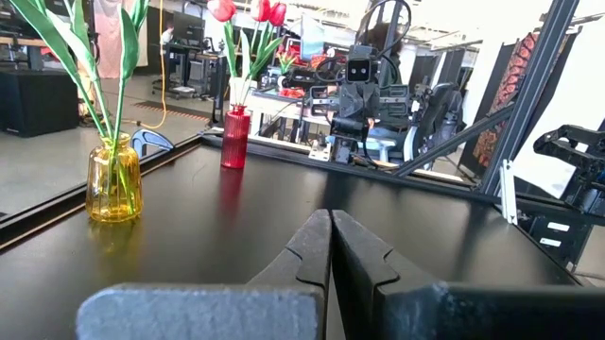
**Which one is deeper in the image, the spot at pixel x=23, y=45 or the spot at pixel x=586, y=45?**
The spot at pixel x=23, y=45

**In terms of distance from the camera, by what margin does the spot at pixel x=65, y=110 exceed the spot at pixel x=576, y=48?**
2.0 feet

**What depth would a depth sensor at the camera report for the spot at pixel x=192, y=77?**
18.5 feet

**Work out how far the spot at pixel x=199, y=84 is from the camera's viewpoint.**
18.5 feet

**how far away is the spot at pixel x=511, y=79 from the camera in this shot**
10.4 feet

